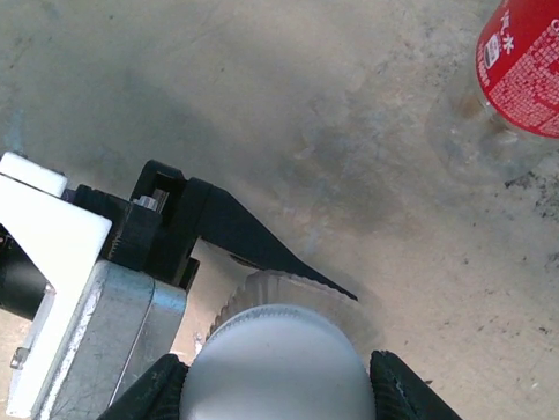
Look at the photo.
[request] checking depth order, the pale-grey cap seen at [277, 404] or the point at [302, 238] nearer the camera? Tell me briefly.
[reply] The pale-grey cap seen at [277, 404], by the look of it.
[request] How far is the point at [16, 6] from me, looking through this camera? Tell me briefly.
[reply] It's roughly 34.3 centimetres from the lens.
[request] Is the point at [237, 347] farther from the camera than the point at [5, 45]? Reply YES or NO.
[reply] NO
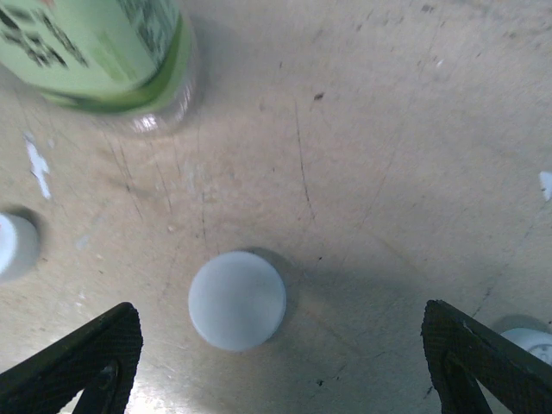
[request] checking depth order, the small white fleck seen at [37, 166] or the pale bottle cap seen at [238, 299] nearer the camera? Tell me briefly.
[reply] The pale bottle cap, by the look of it.
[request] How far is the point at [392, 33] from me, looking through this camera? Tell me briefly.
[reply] It's roughly 17.6 centimetres from the lens.
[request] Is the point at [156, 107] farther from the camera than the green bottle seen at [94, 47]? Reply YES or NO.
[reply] YES
